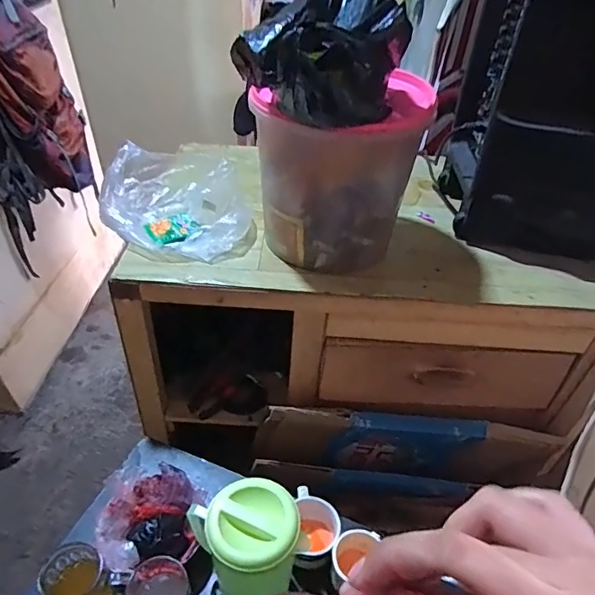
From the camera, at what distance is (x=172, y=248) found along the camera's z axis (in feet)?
2.556

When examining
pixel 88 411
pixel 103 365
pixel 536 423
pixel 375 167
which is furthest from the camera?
pixel 103 365

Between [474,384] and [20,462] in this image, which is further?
[20,462]

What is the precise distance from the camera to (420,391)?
84.2cm

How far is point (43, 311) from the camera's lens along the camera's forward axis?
1983mm

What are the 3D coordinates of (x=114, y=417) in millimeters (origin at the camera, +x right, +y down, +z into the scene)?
(-705, 461, 1824)

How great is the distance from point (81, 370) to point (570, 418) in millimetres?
1830

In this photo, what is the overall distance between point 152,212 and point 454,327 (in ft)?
1.858

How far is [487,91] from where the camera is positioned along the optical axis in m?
0.869

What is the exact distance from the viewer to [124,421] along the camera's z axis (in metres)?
1.794

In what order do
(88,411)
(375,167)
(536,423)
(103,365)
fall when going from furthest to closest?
1. (103,365)
2. (88,411)
3. (536,423)
4. (375,167)

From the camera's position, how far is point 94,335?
7.450ft

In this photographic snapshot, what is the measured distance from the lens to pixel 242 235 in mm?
823

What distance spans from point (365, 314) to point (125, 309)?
379 millimetres

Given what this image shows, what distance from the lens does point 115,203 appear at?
0.844 m

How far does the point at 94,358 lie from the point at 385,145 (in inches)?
69.58

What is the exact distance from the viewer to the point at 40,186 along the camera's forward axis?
1722mm

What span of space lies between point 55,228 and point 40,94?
19.21 inches

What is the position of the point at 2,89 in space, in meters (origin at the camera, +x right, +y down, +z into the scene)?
(-0.960, -0.672, 1.595)

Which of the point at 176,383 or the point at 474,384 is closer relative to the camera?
the point at 474,384

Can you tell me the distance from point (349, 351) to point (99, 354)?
1.599 meters

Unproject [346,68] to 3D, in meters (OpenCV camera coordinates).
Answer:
(0.051, -0.242, 0.534)
